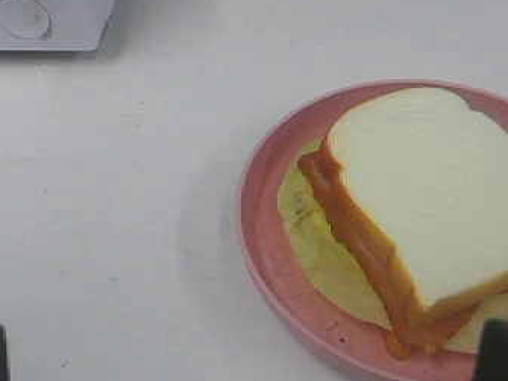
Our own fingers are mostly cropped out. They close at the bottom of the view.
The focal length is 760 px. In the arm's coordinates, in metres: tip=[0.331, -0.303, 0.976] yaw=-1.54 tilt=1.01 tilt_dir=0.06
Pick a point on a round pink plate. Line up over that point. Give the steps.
Round pink plate: at (279, 263)
Going straight down, the gripper lands: below the picture
Error right in the picture: about 0.019 m
Error up in the picture: about 0.165 m
Picture right, in the arm's axes = (cos(yaw), sin(yaw)) = (cos(-1.54), sin(-1.54)) = (0.031, -1.000)
Picture up, in the arm's axes = (-sin(yaw), cos(yaw)) = (1.000, 0.031)
Move = error right * picture right + error up * picture up = 0.019 * (0.031, -1.000) + 0.165 * (1.000, 0.031) = (0.166, -0.014) m
Target = tip + move = (0.331, -0.303) + (0.166, -0.014) = (0.497, -0.317) m
Distance to move = sqrt(0.166^2 + (-0.014)^2) = 0.167 m
Already lined up (within 0.02 m)? 0.167 >= 0.02, so no
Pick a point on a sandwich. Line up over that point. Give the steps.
Sandwich: at (446, 210)
Going straight down, the gripper lands: below the picture
Error right in the picture: about 0.102 m
Error up in the picture: about 0.171 m
Picture right, in the arm's axes = (cos(yaw), sin(yaw)) = (cos(-1.54), sin(-1.54)) = (0.031, -1.000)
Picture up, in the arm's axes = (-sin(yaw), cos(yaw)) = (1.000, 0.031)
Move = error right * picture right + error up * picture up = 0.102 * (0.031, -1.000) + 0.171 * (1.000, 0.031) = (0.174, -0.097) m
Target = tip + move = (0.331, -0.303) + (0.174, -0.097) = (0.505, -0.400) m
Distance to move = sqrt(0.174^2 + (-0.097)^2) = 0.199 m
Already lined up (within 0.02 m)? 0.199 >= 0.02, so no
